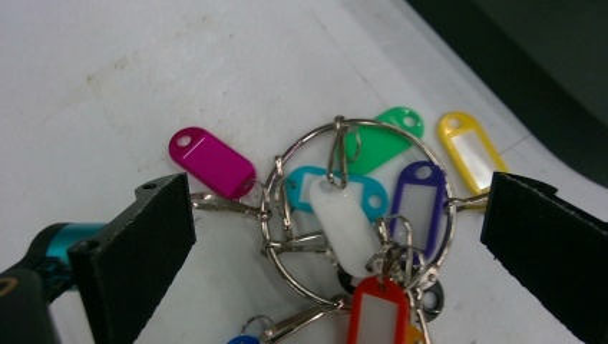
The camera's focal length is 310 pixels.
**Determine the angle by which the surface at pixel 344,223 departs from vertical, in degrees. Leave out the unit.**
77

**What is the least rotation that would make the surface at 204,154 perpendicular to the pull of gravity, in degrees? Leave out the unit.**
5

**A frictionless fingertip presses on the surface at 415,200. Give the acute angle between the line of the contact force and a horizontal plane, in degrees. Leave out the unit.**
83

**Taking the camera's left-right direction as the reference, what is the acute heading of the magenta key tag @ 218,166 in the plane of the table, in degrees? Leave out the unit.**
37

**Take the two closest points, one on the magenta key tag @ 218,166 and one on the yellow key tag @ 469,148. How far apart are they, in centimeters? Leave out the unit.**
9

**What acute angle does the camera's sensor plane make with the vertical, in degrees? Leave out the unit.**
74

